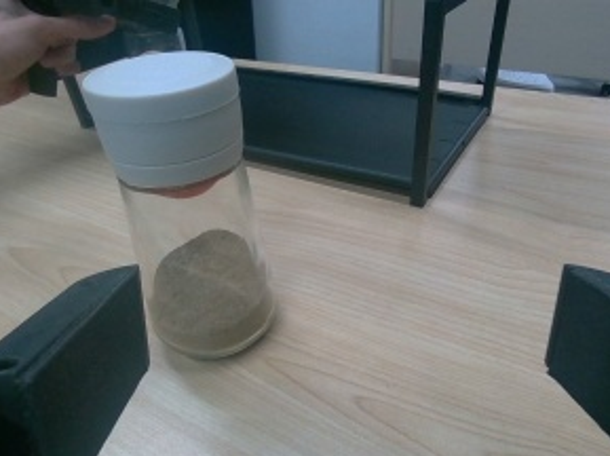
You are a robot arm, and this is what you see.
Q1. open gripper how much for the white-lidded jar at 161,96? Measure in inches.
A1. about 2.4in

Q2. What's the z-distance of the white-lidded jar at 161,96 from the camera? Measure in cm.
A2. about 17.9cm

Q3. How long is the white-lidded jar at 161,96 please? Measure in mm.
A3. about 161mm

